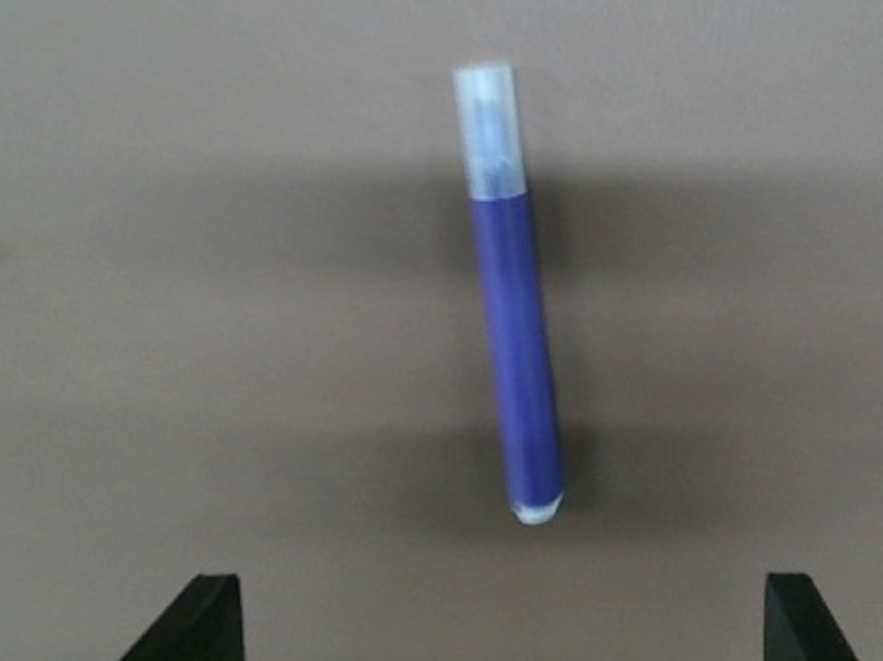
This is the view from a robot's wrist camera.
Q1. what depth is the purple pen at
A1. Approximately 24.5 cm.

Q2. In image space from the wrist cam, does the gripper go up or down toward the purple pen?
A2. Up.

